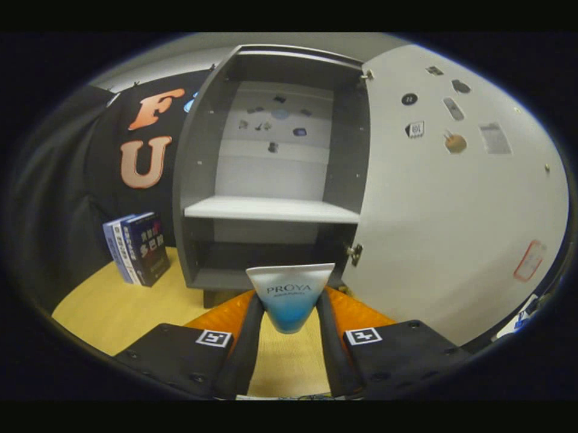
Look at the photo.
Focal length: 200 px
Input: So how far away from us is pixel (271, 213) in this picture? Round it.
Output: About 40 cm.
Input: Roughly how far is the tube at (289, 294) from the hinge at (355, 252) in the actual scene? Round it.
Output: roughly 42 cm
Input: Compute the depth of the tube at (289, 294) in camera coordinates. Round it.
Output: 12 cm or so.
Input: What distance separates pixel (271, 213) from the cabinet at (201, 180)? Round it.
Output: Best guess: 22 cm.
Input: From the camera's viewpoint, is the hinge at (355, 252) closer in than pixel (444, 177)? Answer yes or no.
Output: no
